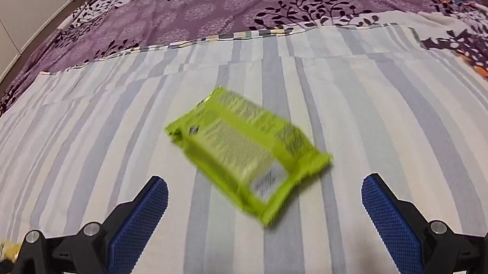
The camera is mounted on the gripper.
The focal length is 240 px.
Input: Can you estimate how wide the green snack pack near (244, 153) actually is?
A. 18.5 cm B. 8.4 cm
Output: B
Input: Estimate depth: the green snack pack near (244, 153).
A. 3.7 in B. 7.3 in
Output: B
